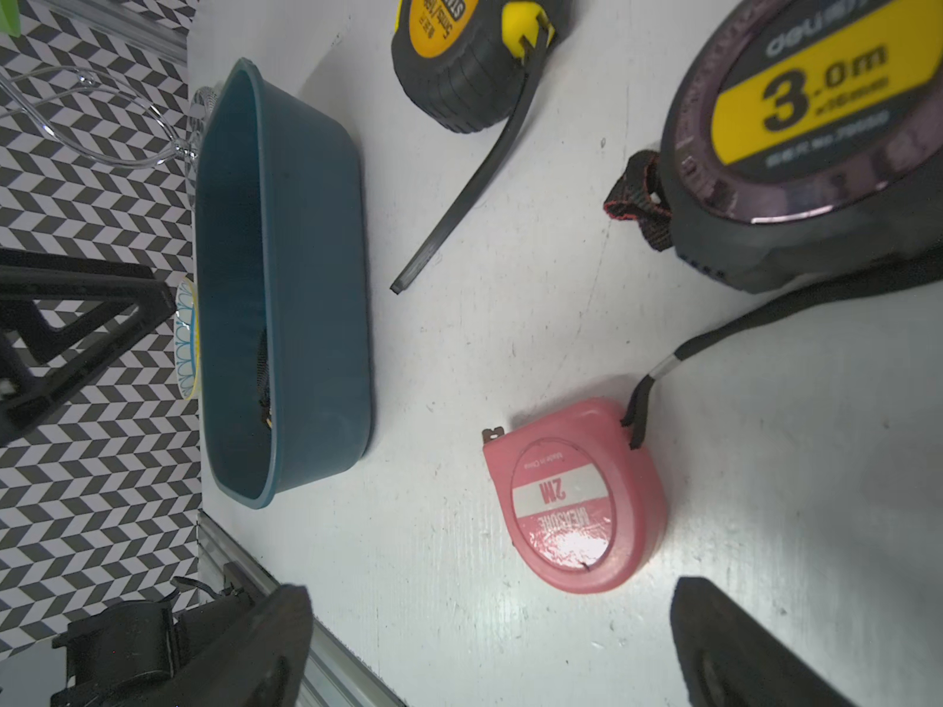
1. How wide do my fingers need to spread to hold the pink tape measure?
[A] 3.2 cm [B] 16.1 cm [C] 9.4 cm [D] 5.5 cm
[D]
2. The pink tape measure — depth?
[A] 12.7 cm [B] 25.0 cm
[A]
